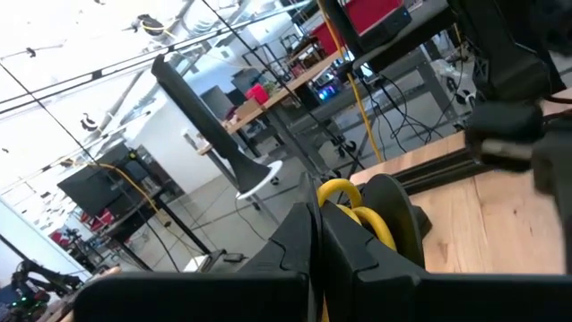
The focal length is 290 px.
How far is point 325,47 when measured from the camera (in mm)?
1988

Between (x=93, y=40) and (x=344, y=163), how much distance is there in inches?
148.79

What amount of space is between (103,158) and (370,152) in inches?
92.64

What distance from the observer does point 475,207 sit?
447 mm

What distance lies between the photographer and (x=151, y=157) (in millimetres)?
5651

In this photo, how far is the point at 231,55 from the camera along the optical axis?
5.355 metres

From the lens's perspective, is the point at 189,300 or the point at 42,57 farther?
the point at 42,57

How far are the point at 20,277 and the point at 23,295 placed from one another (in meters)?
0.127

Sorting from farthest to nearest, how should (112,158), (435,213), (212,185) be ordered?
(212,185) → (112,158) → (435,213)

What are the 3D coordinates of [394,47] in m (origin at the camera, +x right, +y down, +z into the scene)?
(0.297, -0.313, 0.796)

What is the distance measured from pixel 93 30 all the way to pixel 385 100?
4001mm

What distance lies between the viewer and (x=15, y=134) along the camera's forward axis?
13.516ft

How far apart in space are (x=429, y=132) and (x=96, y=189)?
2628 mm

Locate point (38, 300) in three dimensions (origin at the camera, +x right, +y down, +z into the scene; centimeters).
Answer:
(-175.3, 98.9, 203.7)

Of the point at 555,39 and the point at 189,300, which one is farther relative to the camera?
the point at 555,39

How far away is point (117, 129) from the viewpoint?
5.334 meters

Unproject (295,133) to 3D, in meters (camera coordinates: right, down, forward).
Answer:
(0.083, -0.246, 2.585)

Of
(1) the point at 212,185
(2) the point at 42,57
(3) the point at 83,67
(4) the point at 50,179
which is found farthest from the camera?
(1) the point at 212,185

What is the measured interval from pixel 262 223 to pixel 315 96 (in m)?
1.426

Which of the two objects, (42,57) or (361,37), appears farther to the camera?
(42,57)

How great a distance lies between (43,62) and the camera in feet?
11.639

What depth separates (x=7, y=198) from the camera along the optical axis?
4049 mm

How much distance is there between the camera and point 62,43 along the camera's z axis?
12.058 feet
